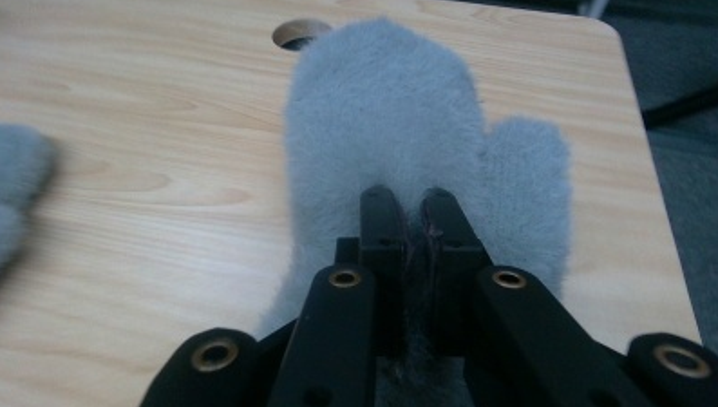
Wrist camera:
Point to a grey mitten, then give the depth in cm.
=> (407, 120), 12.4 cm
